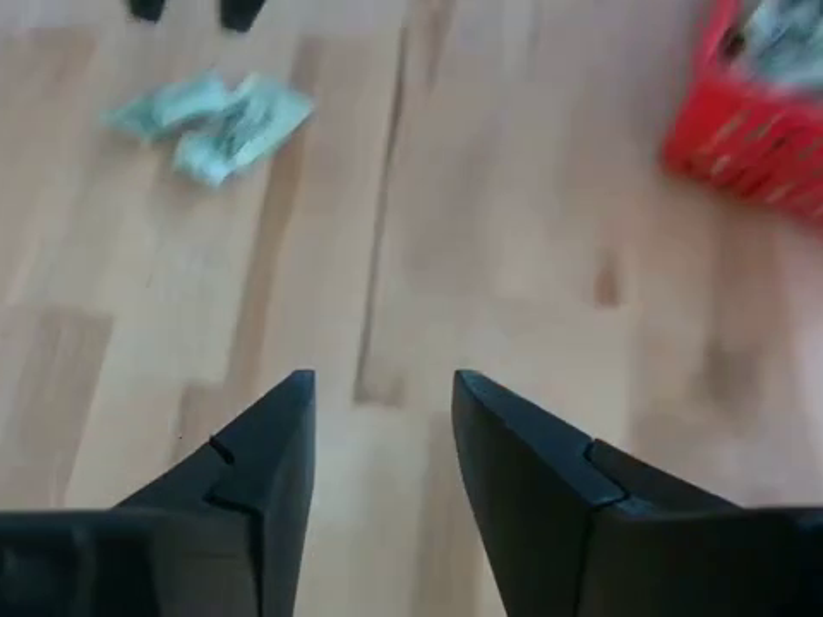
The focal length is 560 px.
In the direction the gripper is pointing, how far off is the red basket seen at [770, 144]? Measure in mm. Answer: 79
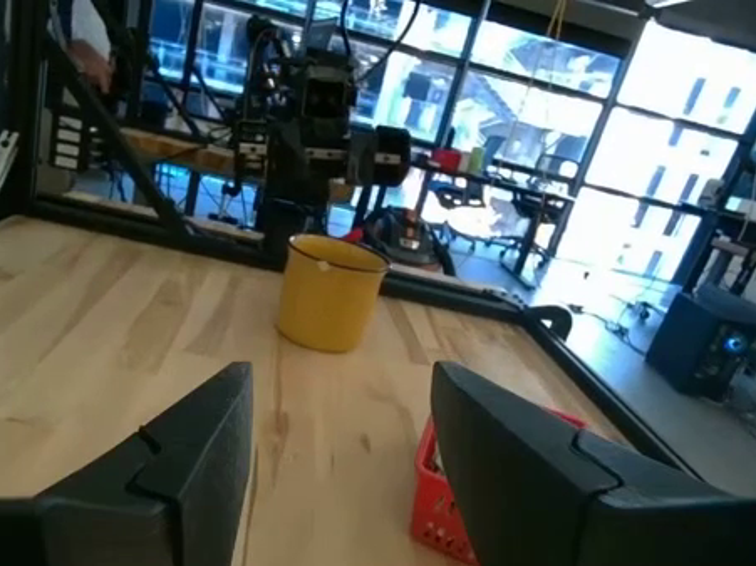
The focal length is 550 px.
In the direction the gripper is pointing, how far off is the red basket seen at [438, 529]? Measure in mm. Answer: 158
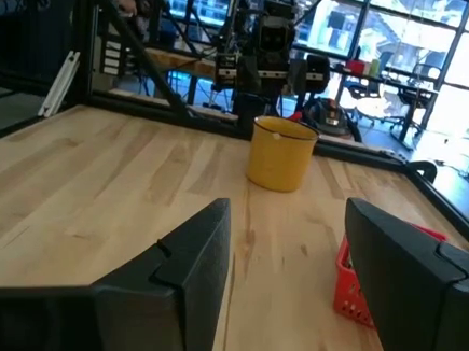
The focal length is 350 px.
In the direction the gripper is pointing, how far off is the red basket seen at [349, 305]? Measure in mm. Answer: 159
